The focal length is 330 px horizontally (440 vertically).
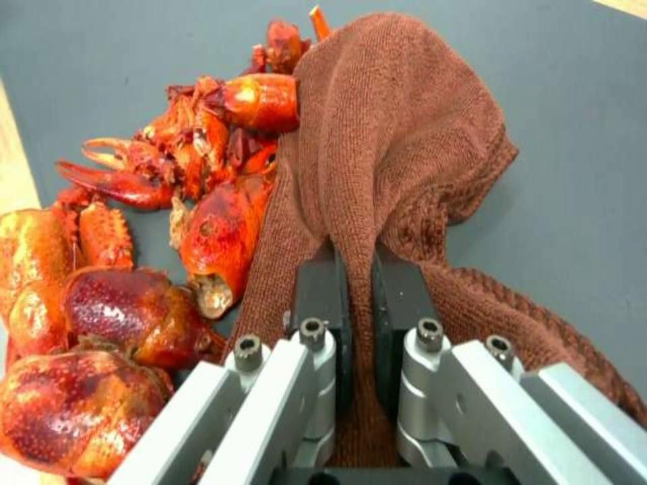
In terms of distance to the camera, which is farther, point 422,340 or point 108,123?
point 108,123

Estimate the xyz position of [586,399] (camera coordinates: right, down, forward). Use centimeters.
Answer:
(5.4, 2.4, 6.8)

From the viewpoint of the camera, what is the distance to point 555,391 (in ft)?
0.228

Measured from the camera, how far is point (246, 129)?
0.536 feet

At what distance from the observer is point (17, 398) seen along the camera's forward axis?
0.342 ft

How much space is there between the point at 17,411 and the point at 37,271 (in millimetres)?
52

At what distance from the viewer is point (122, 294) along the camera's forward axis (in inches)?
5.12

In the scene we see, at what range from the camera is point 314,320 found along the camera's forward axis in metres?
0.088

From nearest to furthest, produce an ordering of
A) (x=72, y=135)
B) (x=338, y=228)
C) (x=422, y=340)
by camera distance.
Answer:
1. (x=422, y=340)
2. (x=338, y=228)
3. (x=72, y=135)

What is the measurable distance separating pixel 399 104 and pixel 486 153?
4.9cm

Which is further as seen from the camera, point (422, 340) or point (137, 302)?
point (137, 302)

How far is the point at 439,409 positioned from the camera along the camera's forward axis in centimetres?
8.2

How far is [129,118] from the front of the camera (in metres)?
0.208

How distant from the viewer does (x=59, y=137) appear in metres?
0.203

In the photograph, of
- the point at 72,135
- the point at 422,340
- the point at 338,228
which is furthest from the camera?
the point at 72,135

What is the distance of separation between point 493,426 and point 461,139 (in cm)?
11.3

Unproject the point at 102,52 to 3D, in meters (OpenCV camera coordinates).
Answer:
(-0.170, -0.110, 0.249)

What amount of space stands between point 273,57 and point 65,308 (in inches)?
5.59

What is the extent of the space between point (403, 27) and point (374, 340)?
0.338 ft

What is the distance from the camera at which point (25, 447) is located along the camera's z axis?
10.2cm

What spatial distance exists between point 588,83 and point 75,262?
30.4cm

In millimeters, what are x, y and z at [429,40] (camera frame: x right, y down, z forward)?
(48, -70, 148)

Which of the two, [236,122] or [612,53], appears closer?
[236,122]
